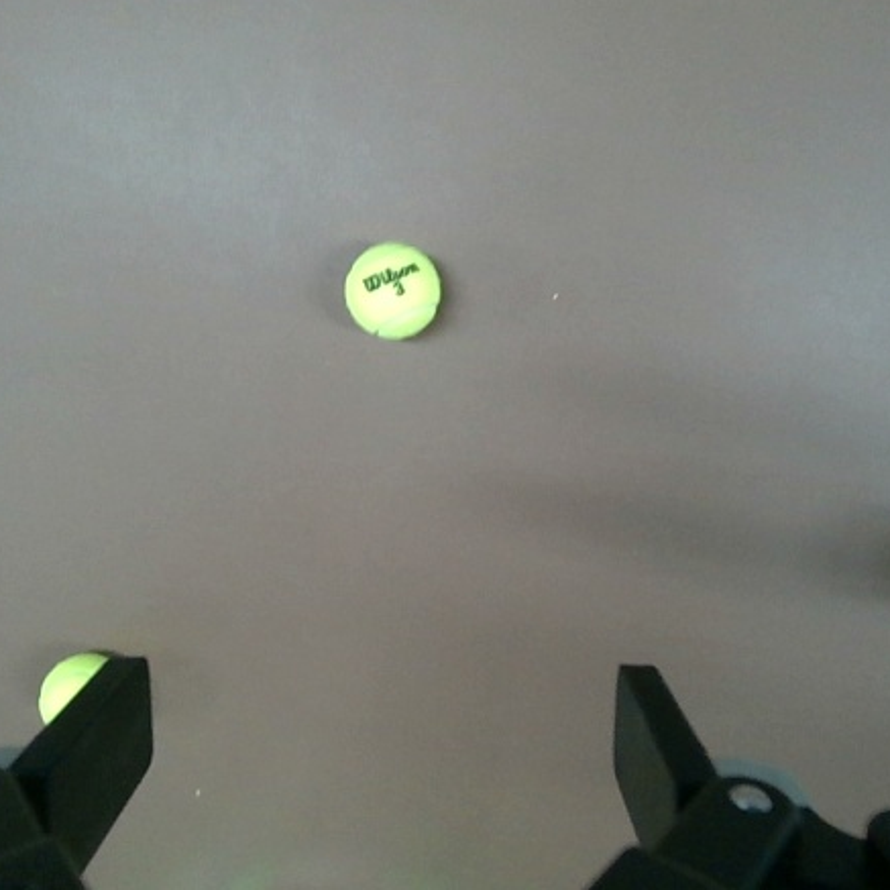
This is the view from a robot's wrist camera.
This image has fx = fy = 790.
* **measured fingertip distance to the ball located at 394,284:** 42.2 centimetres
